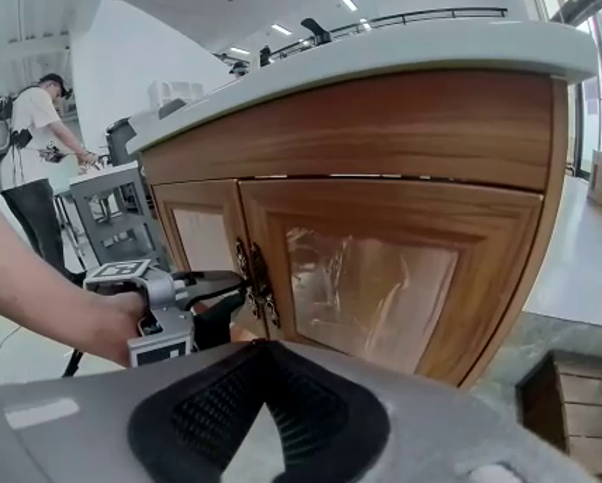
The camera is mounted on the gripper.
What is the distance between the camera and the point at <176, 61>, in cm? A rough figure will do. 252 centimeters or so.
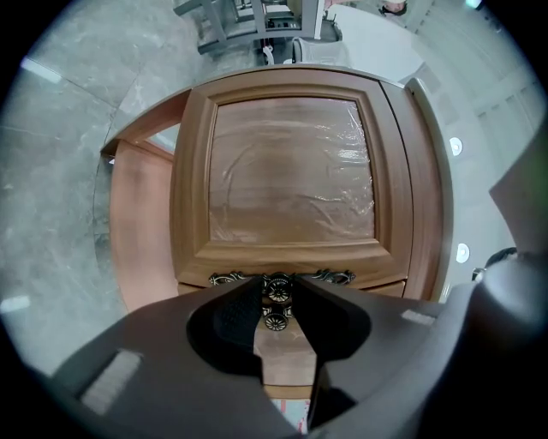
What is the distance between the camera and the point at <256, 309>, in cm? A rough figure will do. 9 centimeters or so.
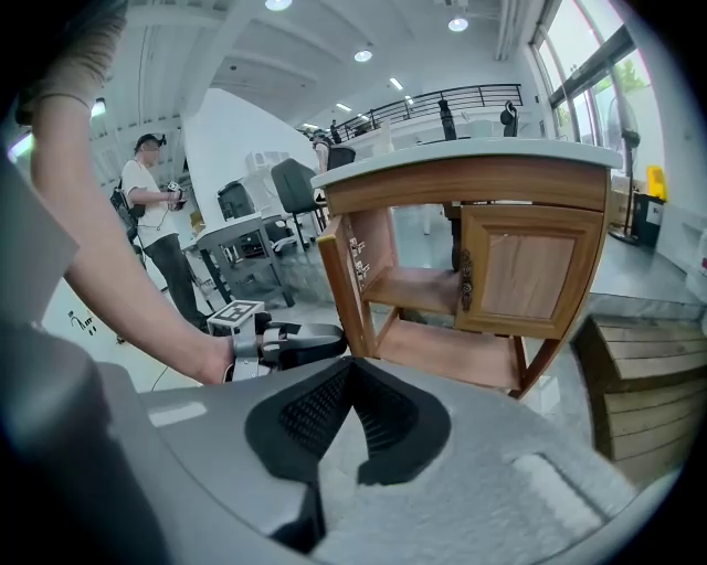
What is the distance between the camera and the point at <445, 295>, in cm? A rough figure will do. 41 centimeters or so.
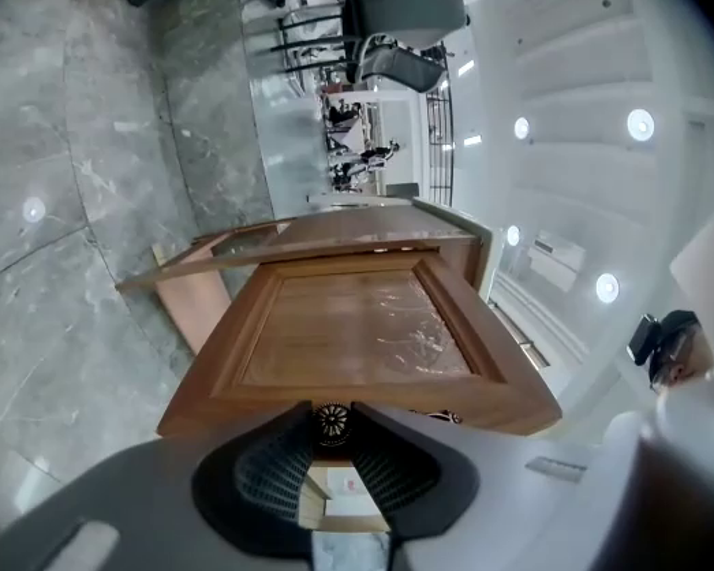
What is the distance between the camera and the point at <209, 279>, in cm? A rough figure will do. 49 centimeters or so.
